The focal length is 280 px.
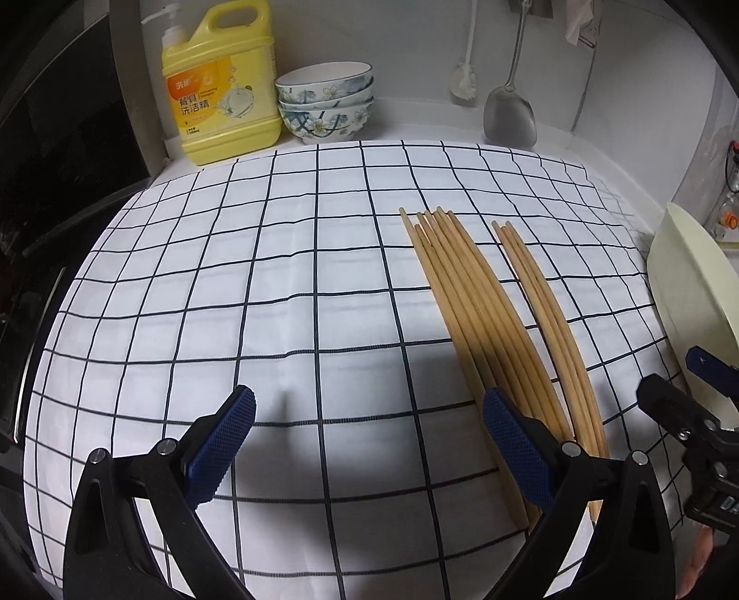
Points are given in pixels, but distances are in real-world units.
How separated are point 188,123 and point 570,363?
1.455 ft

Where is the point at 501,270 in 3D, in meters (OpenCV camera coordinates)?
(0.096, -0.028, 0.190)

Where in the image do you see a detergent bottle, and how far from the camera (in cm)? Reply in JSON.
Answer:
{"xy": [222, 88], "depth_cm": 21.6}

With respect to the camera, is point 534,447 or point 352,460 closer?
point 534,447

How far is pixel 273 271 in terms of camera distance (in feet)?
0.61

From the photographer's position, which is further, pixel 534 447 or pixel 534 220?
pixel 534 220

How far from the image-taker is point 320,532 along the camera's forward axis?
96 mm

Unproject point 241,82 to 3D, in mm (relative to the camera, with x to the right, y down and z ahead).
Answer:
(-146, -257, 221)

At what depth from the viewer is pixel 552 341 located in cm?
15.4

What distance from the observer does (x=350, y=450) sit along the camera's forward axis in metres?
0.12

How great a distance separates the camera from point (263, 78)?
9.01 inches

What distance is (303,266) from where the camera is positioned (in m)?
0.19

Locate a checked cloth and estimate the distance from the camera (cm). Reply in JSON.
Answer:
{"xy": [287, 277], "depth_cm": 18.1}

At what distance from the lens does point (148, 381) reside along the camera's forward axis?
133 mm

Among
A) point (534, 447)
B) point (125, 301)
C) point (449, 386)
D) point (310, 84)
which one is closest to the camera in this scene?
point (534, 447)

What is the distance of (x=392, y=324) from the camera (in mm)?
163

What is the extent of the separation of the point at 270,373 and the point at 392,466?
0.08 meters

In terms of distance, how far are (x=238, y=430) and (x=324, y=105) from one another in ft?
1.00

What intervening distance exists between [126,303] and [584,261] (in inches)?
15.62
